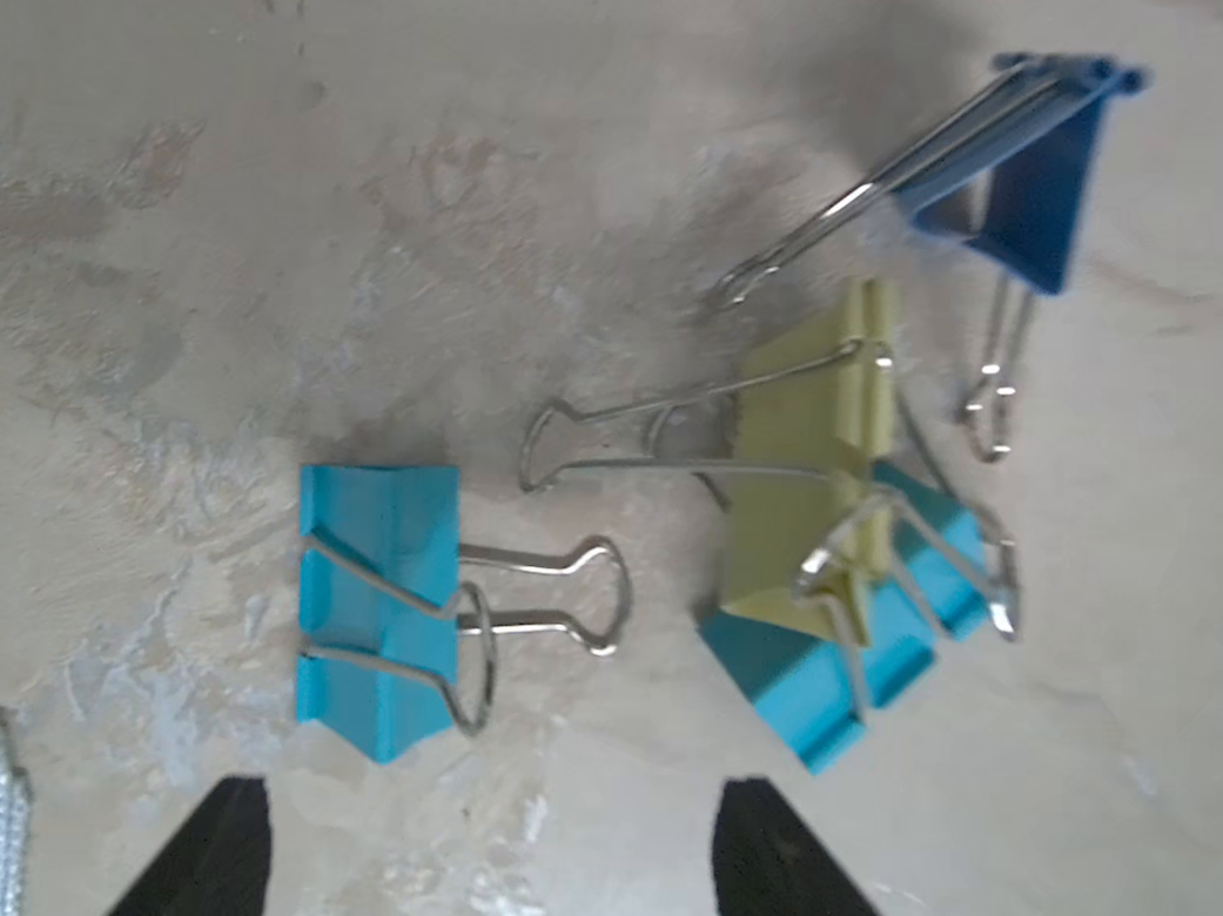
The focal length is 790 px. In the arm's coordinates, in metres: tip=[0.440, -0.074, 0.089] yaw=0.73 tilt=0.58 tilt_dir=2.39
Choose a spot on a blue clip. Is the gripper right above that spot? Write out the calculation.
Blue clip: at (1026, 133)
Spot straight below the gripper: (520, 666)
Gap right in the picture ≈ 0.079 m
Gap up in the picture ≈ 0.087 m
Picture right, in the arm's axes = (cos(yaw), sin(yaw)) = (cos(0.73), sin(0.73)) = (0.745, 0.667)
Picture up, in the arm's axes = (-sin(yaw), cos(yaw)) = (-0.667, 0.745)
Move = gap right × picture right + gap up × picture up = 0.079 × (0.745, 0.667) + 0.087 × (-0.667, 0.745) = (0.001, 0.118) m
New position = tip + move = (0.440, -0.074) + (0.001, 0.118) = (0.441, 0.044) m
Length of the move = √(0.001² + 0.118²) = 0.118 m
Lined up (within 0.02 m)? 0.118 ≥ 0.02, so no
